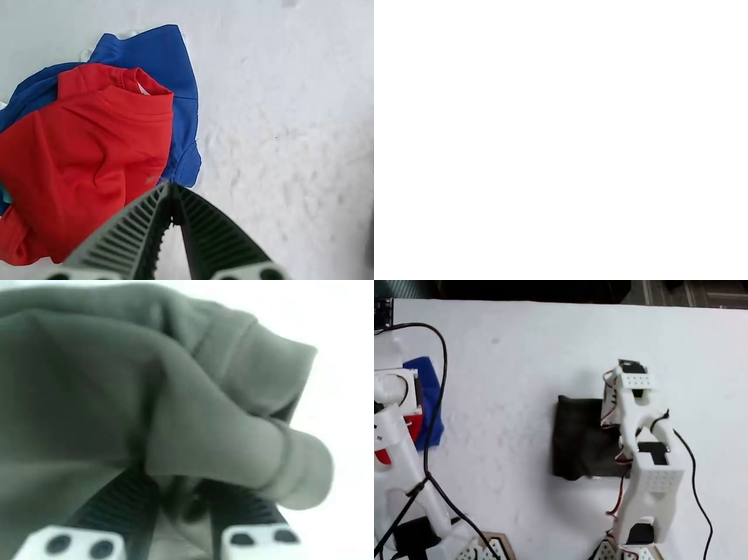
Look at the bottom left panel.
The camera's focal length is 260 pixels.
depth at the spot at x=109, y=506: 9.1 centimeters
depth reading for the spot at x=217, y=491: 10.5 centimeters
estimated depth of the spot at x=238, y=505: 9.6 centimeters
distance from camera to the spot at x=148, y=480: 10.8 centimeters
